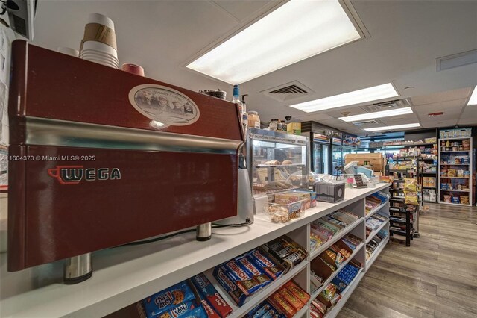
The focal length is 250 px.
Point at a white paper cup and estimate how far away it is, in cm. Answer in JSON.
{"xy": [99, 57], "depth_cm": 52.7}
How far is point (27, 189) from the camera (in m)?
0.413
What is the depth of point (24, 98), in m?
0.409
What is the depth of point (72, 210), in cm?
45.5
